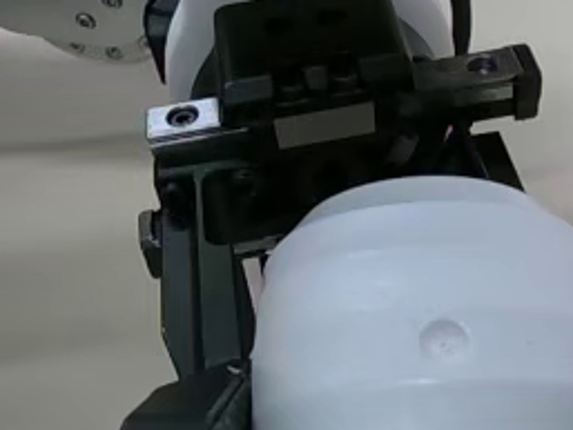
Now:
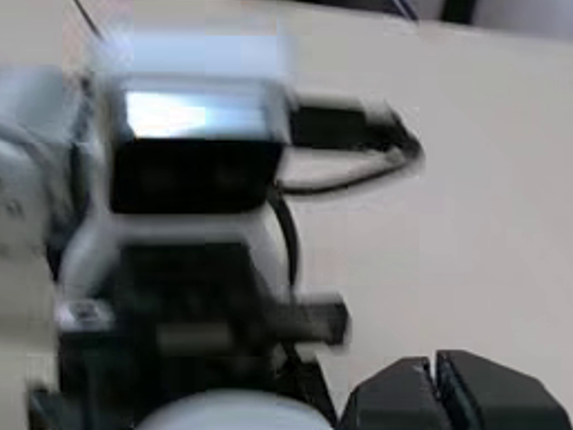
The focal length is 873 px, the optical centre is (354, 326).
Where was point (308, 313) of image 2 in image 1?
[480, 69]
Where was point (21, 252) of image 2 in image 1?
[135, 54]
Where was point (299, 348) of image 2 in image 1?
[475, 123]
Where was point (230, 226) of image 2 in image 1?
out of view
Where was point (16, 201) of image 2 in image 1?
out of view
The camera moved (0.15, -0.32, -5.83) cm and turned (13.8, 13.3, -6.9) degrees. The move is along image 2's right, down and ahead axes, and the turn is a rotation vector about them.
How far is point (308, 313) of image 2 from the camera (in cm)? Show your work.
Match in image 1: (480, 69)
Lens distortion: small
With the camera's turn undone = (480, 69) rotated by (-13.8, -13.3, 6.9) degrees = (291, 292)
Disparity in y = 292 - 313 = -21 px
Pixels from centre = 292 - 326 = -34 px
Depth = (focal length * move down - pixels from centre * move ahead) / disparity = (873 * (-0.32) - (-34) * (-5.83)) / (-21) = (-279.36 - 198.22) / (-21) = -477.58 / (-21) = 22.7 cm
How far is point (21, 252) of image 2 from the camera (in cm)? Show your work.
Match in image 1: (135, 54)
Lens distortion: small
With the camera's turn undone = (135, 54) rotated by (-13.8, -13.3, 6.9) degrees = (-57, 222)
Disparity in x = -57 - 21 = -78 px
Pixels from centre = -57 - 354 = -411 px
Depth = (focal length * move right - pixels from centre * move ahead) / disparity = (873 * 0.15 - (-411) * (-5.83)) / (-78) = (130.95 - 2396.13) / (-78) = -2265.18 / (-78) = 29.0 cm
